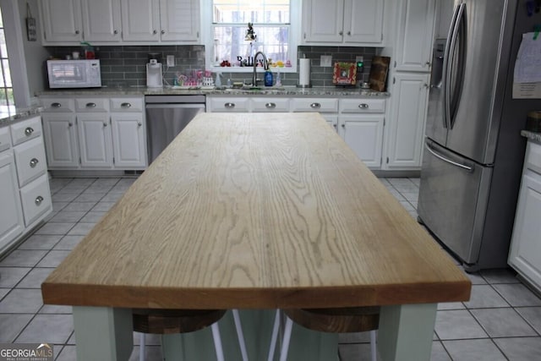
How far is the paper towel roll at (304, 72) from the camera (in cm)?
505.5
